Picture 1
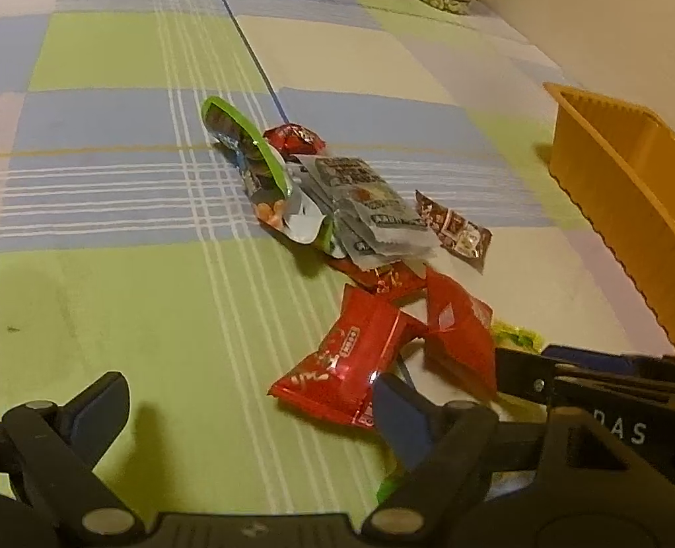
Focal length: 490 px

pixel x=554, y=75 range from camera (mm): 575
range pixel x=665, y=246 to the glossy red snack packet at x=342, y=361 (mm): 243
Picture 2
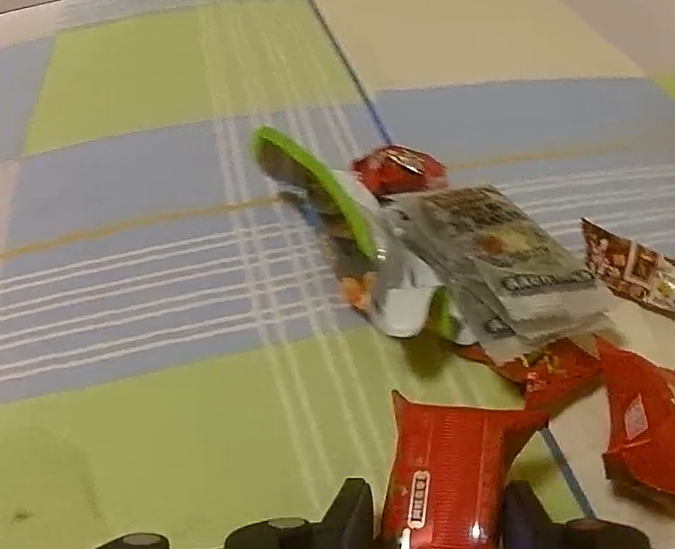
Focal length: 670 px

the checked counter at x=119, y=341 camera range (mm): 224
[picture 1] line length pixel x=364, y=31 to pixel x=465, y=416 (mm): 463
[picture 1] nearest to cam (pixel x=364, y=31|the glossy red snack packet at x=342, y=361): glossy red snack packet at x=342, y=361
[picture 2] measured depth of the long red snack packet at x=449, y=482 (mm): 138
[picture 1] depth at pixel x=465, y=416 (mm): 100
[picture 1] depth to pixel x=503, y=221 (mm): 315
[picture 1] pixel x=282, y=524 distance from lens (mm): 61
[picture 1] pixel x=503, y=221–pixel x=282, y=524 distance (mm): 288
